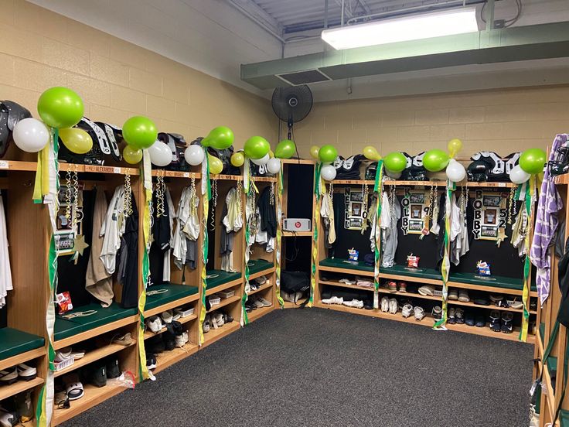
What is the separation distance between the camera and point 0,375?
2.40 metres

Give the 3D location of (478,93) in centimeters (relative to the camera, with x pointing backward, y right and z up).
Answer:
(-500, 242, 150)

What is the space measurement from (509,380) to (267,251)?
114 inches

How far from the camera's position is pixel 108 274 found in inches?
123

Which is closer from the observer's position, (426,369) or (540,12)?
(426,369)

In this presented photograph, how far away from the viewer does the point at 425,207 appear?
17.0 ft

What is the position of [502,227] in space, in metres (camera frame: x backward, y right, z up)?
(-4.82, 2.63, -0.16)

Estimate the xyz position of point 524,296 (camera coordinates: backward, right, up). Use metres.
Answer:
(-4.32, 2.59, -0.90)

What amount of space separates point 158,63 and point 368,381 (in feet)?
11.6

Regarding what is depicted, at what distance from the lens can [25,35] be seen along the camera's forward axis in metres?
2.84

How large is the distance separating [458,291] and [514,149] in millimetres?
1842

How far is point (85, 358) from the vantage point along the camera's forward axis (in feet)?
9.28

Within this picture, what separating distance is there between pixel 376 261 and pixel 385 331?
0.88 m

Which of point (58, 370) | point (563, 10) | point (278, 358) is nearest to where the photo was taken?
point (58, 370)

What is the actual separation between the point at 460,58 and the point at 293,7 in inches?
92.3

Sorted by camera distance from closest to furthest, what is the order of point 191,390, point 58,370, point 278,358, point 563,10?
1. point 58,370
2. point 191,390
3. point 278,358
4. point 563,10

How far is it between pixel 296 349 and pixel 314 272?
1567 mm

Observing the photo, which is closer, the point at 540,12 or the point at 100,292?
the point at 100,292

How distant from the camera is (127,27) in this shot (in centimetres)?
364

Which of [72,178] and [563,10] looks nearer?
[72,178]

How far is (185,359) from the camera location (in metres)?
3.66

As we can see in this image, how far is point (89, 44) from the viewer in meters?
3.30

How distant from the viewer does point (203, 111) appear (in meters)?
4.65
